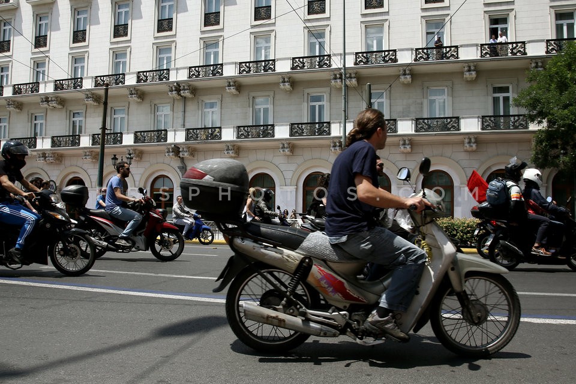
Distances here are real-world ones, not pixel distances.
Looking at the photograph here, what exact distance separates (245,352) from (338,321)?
773mm

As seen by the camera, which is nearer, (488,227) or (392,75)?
(488,227)

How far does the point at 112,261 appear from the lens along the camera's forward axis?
29.5ft

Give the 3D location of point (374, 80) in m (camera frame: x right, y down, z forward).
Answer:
(4.73, -6.12, 25.41)

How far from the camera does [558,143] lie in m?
19.7

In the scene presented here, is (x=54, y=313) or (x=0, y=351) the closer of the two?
(x=0, y=351)

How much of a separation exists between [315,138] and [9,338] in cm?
2225

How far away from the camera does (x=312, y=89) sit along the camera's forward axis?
26250 millimetres

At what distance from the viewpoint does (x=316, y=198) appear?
8453mm

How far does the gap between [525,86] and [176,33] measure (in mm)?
20219

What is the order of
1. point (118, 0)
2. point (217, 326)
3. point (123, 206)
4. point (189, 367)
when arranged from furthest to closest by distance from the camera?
1. point (118, 0)
2. point (123, 206)
3. point (217, 326)
4. point (189, 367)

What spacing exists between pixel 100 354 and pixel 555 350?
3371 mm

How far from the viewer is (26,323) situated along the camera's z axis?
410 centimetres

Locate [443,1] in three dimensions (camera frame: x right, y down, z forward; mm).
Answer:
(8252, -10135, 24594)

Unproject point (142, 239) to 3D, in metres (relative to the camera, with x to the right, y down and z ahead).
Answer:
(-2.76, 0.89, 8.76)

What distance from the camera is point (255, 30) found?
27.2 metres

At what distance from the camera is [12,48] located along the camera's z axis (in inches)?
1287

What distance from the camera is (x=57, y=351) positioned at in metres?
3.35

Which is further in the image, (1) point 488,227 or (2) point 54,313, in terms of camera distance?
(1) point 488,227

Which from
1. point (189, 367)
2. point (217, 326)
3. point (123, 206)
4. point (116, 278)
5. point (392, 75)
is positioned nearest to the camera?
point (189, 367)

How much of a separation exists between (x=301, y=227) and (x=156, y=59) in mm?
25497

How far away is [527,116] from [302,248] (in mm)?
20213

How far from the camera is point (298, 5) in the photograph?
26656 millimetres
